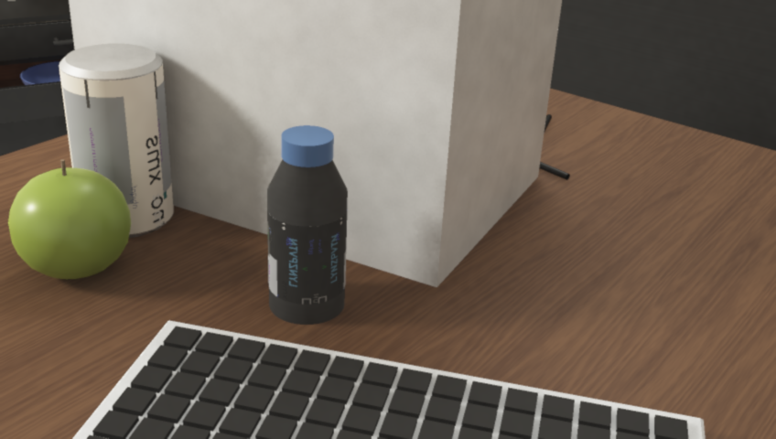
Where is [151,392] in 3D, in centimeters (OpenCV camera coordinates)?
(-12.1, 8.9, 46.6)

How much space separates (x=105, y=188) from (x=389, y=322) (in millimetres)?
196

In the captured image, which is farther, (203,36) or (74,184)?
(203,36)

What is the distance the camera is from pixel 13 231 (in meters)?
0.559

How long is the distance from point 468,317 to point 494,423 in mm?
119

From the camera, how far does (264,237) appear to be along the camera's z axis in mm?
647

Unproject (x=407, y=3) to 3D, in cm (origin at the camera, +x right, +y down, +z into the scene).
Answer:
(1.1, -12.5, 52.5)

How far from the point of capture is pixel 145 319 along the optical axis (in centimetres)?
55.2

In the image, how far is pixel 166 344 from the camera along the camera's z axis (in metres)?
0.505

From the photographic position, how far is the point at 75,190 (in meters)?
0.557

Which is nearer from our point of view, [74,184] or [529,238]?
[74,184]

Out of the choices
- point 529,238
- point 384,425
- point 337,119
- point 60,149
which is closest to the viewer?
point 384,425

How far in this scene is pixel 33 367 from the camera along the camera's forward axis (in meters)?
0.507

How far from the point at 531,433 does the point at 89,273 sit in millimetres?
295

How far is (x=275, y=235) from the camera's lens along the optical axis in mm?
533

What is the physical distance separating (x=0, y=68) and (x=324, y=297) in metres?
1.868

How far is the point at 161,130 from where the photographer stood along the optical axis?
2.034 feet

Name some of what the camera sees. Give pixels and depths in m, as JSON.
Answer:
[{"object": "bottle", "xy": [307, 230], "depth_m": 0.523}]
